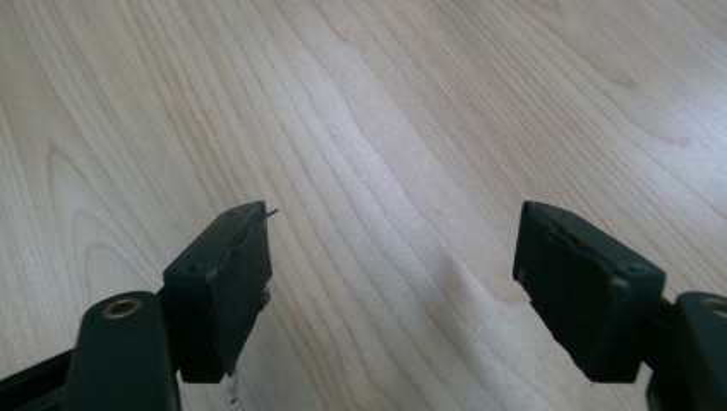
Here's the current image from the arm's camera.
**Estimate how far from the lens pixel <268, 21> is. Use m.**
Somewhere near 0.171 m.

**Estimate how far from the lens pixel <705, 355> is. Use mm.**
Close to 54 mm.

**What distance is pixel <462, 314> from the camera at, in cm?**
Depth: 13.9 cm.

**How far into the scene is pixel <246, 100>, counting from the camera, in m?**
0.160 m from the camera.

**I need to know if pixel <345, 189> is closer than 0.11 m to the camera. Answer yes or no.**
no

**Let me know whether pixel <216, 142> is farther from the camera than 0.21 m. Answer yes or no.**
no

